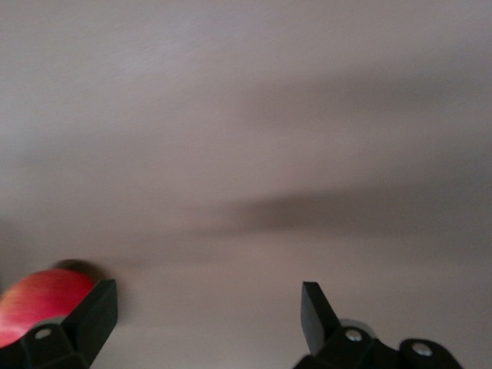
Operator: From the fingertips, how far forward (along the gripper axis) is the apple, in centimetres? Round it. Format: JSON
Robot: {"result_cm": 8}
Operator: Relative to the gripper, how far over to the left or right is the apple, in centimetres? Round it. Format: JSON Use signs: + is left.
Robot: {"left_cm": 13}
Operator: how far is the apple off the gripper line vertically in the hand cam
I need it in centimetres. Round it. Format: JSON Count up as positive.
Robot: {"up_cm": -5}
